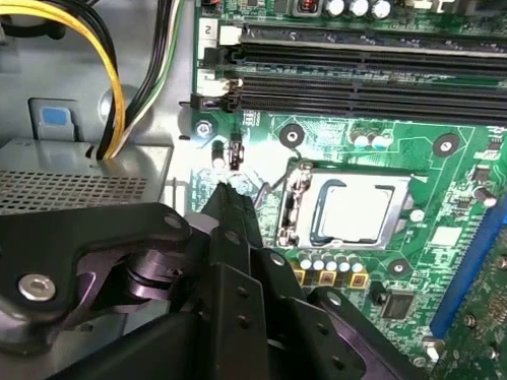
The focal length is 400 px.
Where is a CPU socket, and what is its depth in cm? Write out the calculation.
Position in the image: (333, 208)
Edge pixels: (284, 206), (399, 213)
Span in the image = √((399 - 284)² + (213 - 206)²) = 115 px
Real span ≈ 6.1 cm
Depth = focal length · real span / span in the image = 400 · 6.1 / 115 = 21.2 cm
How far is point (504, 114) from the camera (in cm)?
18.0
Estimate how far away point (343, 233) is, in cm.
22.0
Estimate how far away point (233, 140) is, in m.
0.197
